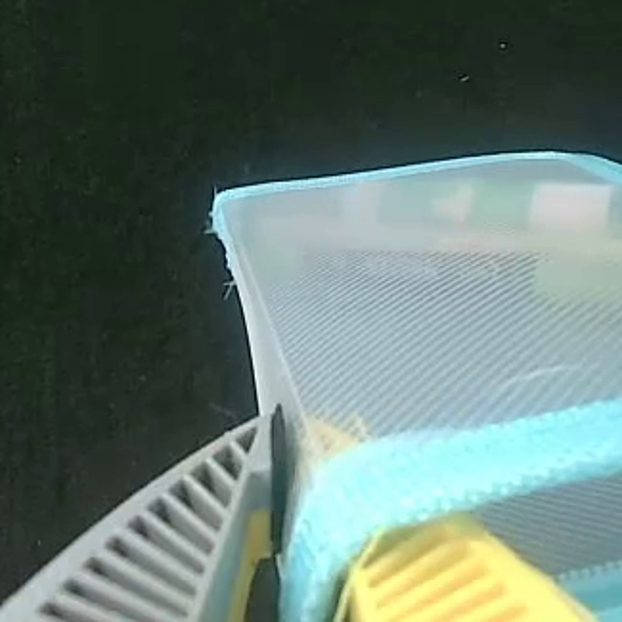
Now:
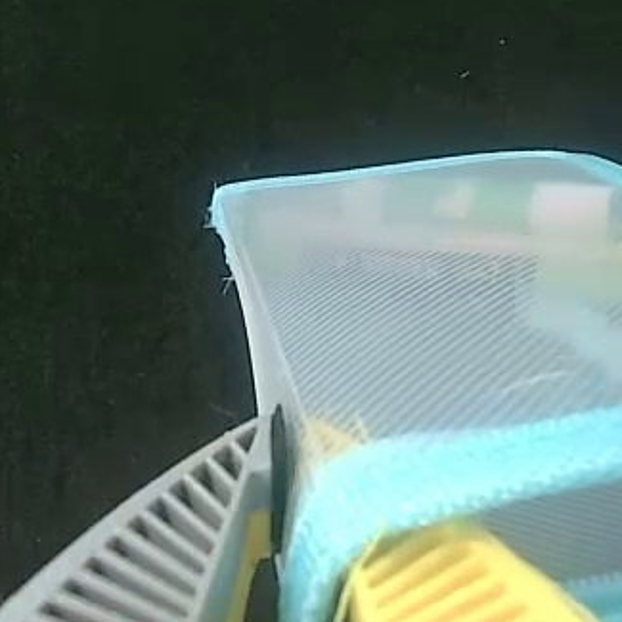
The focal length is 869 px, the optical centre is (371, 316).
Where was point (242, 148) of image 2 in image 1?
[242, 151]
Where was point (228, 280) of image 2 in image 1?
[230, 285]
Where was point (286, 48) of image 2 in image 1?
[286, 52]
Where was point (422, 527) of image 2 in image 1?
[420, 524]
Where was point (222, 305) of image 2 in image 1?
[224, 309]
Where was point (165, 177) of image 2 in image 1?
[166, 180]
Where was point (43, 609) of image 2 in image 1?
on the gripper
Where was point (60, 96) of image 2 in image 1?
[62, 100]
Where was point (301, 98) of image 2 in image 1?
[302, 102]
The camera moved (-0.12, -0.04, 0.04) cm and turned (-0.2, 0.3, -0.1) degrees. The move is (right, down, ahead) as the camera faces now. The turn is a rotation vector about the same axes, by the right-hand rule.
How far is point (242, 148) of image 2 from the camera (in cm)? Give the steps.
Same point in image 1: (242, 151)
Lens distortion: small
Without the rotation = (242, 151) rotated by (0.2, -0.3, 0.1) degrees = (238, 147)
Disparity in x = 238 − 242 = -4 px, too small to triangulate
Depth ≈ 33.6 cm
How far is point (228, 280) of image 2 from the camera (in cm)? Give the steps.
Same point in image 1: (230, 285)
Lens distortion: small
Without the rotation = (230, 285) rotated by (0.2, -0.3, 0.1) degrees = (225, 282)
Disparity in x = 225 − 228 = -3 px, too small to triangulate
Depth ≈ 31.3 cm
